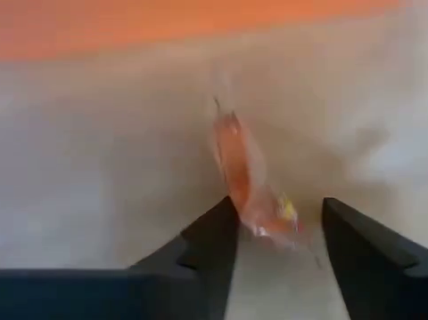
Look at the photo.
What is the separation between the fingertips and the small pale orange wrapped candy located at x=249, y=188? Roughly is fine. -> 0.02 meters
